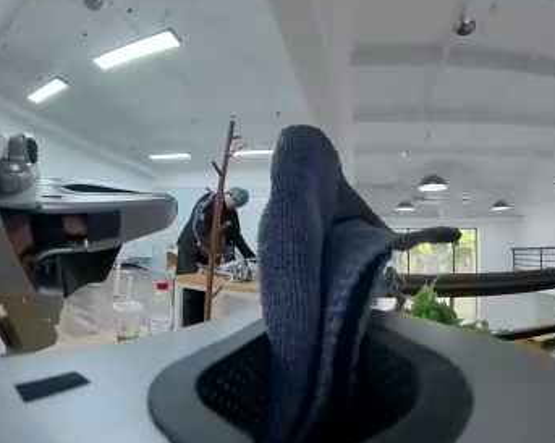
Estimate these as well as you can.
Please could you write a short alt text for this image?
Dark blue knitted fabric upright in front of the camera in a bright white room, with a person working behind it.
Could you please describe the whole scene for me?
A dark blue knitted fabric item stands up in the foreground, in front of a dark mesh-lined opening in a grey surface. Behind it, a person in dark clothes and a cap leans over a wooden table, near a brown stand with short branches. The room is bright and white, with ceiling lights, some green leaves on the right and windows at the back.
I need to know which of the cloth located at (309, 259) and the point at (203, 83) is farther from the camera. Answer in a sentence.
Comparing the point at (203, 83) and the cloth located at (309, 259), the more distant object is the point at (203, 83).
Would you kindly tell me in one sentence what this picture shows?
The picture shows a dark blue knitted fabric item close to the camera in a bright indoor space, with a person bending over a table in the background.
